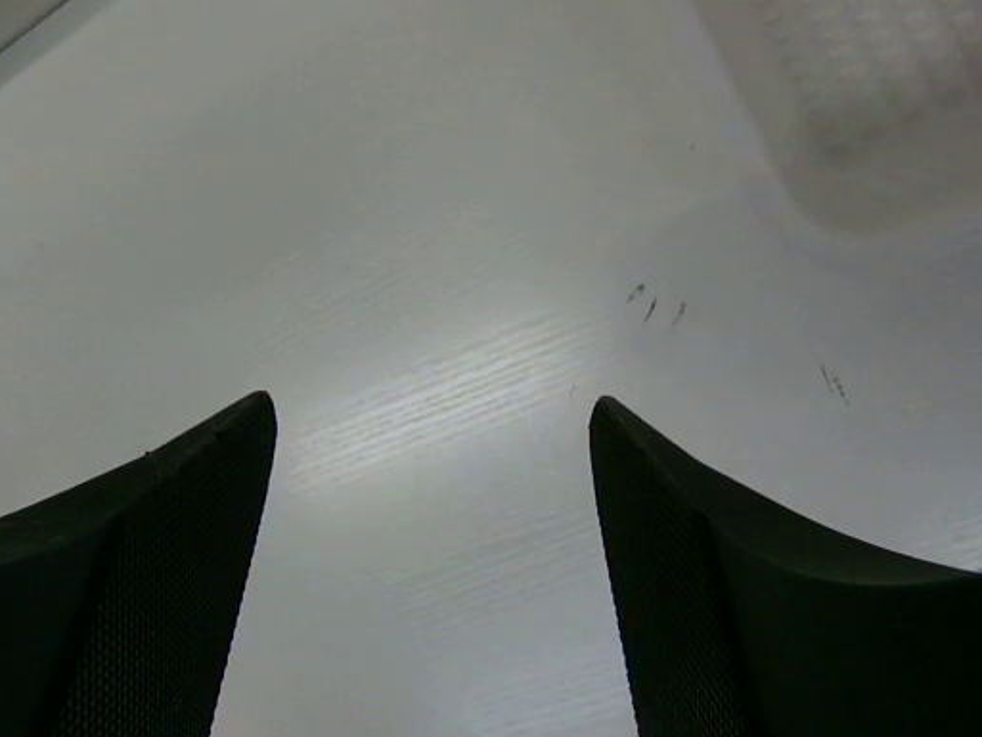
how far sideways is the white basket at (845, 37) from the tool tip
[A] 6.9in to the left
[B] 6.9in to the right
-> B
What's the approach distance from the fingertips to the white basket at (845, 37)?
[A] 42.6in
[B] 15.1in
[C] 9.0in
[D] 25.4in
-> C
